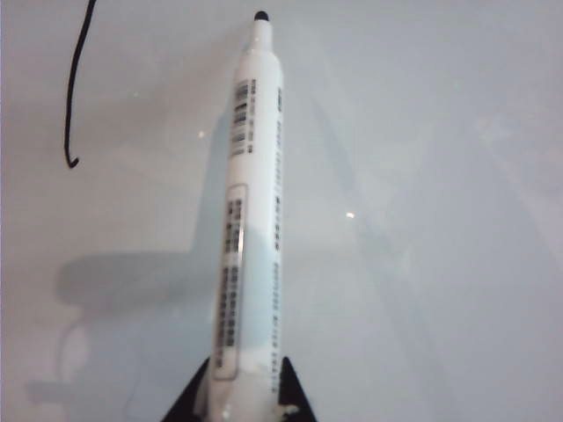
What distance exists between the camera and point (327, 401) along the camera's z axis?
0.24 m
